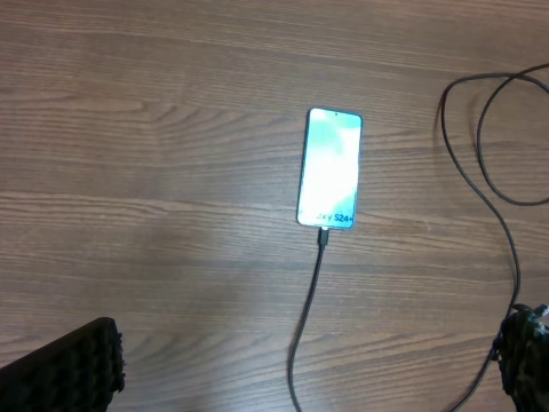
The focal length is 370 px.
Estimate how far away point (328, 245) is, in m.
0.490
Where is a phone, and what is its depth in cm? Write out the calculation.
Pixel: (331, 164)
Opposite edges: (324, 226), (337, 111)
Apparent size = sqrt((337 - 324)^2 + (226 - 111)^2) = 116 px
Real size ≈ 15.5 cm
Depth = focal length * real size / apparent size = 370 * 15.5 / 116 = 49.4 cm
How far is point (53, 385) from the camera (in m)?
0.068
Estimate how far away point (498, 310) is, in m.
0.527
